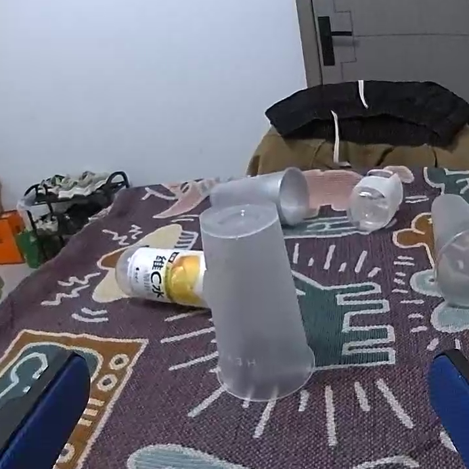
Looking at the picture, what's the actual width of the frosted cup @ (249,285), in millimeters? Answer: I'd put it at 66 mm.
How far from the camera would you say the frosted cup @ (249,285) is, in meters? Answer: I'd say 0.284 m.
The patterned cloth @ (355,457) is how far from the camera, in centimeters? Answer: Approximately 25.1 cm.
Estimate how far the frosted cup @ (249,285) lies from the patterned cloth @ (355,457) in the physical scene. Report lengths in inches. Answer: About 5.8 in apart.
